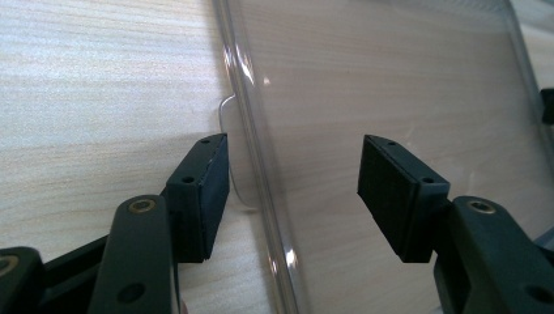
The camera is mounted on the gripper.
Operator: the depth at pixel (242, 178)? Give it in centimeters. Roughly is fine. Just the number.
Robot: 11
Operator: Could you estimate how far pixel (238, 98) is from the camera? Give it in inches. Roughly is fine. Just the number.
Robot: 5
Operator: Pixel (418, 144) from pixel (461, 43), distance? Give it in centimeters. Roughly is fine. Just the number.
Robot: 11
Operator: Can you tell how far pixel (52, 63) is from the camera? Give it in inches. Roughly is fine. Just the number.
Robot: 4
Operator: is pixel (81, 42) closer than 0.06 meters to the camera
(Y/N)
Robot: N
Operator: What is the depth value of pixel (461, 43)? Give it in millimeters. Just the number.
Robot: 218
